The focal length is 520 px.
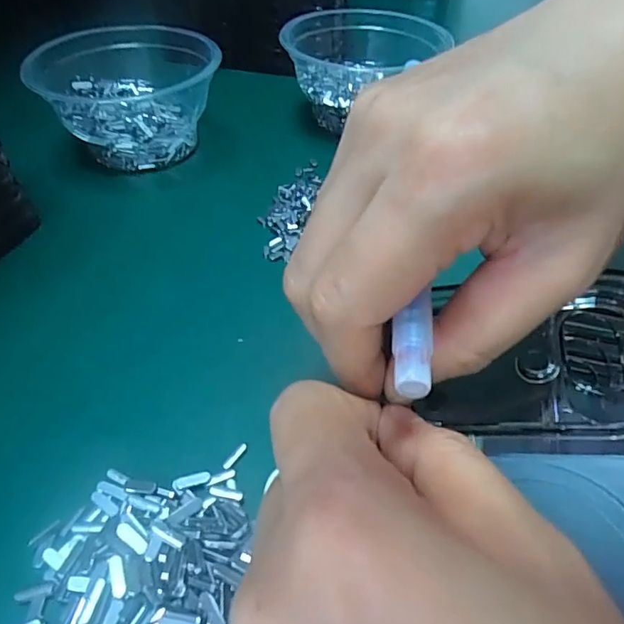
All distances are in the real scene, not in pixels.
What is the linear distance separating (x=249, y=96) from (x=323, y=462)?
375mm

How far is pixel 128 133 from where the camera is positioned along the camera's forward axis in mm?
317

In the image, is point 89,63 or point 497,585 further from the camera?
point 89,63

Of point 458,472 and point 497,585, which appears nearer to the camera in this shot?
point 497,585

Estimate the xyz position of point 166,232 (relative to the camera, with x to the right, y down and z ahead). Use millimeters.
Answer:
(-89, -49, 321)

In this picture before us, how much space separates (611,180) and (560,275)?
0.079ft

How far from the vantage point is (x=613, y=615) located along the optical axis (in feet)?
0.292

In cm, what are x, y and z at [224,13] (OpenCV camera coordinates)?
(-6.8, -23.1, 40.4)

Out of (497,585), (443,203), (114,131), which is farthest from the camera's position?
(114,131)

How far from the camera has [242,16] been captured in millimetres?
402

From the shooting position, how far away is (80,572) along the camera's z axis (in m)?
0.158

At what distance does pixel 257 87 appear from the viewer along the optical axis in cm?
41.9

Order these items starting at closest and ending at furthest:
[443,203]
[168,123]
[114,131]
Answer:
1. [443,203]
2. [114,131]
3. [168,123]

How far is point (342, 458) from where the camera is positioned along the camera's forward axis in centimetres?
9.6

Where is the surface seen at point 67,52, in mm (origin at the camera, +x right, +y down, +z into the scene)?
(-156, -165, 333)

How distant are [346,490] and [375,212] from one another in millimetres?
60

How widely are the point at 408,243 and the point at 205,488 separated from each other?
0.389 ft

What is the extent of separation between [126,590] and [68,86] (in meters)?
0.308

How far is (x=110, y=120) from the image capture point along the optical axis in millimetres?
320

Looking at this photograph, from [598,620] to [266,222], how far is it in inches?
9.38

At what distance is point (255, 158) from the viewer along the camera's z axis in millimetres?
350

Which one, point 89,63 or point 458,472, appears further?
point 89,63

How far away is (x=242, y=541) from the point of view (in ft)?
0.543
